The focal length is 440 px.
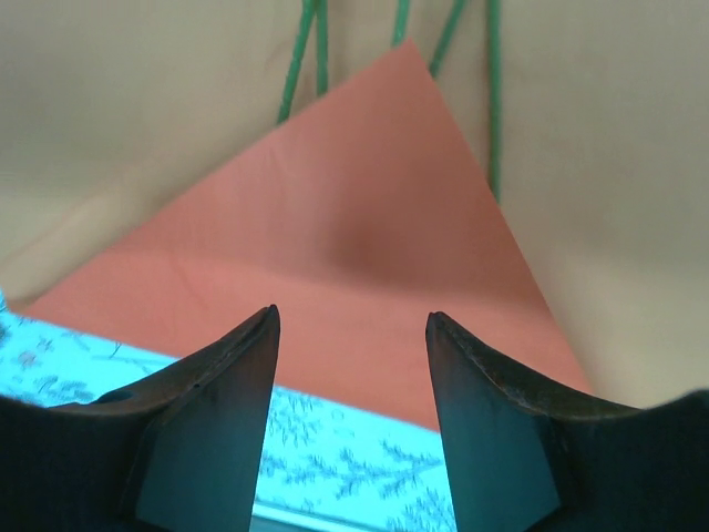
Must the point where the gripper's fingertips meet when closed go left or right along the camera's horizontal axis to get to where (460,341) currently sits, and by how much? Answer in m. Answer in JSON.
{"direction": "right", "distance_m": 0.028}

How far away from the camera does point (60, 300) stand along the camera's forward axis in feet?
0.802

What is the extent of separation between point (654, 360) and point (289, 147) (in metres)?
0.207

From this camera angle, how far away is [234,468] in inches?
3.85

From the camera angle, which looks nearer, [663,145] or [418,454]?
[663,145]

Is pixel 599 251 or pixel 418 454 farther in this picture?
pixel 418 454

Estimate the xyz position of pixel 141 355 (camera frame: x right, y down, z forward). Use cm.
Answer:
(-12.3, 5.2, 24.7)

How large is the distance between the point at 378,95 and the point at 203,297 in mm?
137

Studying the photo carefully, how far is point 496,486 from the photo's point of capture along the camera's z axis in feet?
0.250

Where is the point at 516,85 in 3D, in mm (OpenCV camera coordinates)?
(71, -79, 192)

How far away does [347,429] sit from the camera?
0.796ft

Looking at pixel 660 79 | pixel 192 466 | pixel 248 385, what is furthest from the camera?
pixel 660 79

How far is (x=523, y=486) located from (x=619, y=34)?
197 mm

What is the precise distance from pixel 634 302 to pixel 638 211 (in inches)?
1.73

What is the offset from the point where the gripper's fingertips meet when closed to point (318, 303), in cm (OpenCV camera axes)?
(-1.8, 0.1, 7.8)

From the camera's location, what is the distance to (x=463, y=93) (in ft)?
0.641

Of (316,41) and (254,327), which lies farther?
(316,41)

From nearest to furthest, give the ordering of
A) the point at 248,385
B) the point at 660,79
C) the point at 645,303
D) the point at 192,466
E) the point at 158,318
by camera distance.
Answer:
the point at 192,466
the point at 248,385
the point at 660,79
the point at 645,303
the point at 158,318

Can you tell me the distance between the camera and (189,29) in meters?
0.203

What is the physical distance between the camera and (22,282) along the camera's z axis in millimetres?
245

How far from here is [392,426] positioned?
23.9cm

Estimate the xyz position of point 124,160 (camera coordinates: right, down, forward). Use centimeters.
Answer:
(-11.9, -5.3, 22.1)

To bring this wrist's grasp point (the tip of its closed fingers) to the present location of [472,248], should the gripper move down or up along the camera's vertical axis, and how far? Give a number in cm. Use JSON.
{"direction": "up", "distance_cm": 2.7}

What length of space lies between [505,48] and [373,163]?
7.6cm

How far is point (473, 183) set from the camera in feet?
0.669

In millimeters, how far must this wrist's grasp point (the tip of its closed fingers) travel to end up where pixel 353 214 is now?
78

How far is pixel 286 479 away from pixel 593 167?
23.4 centimetres
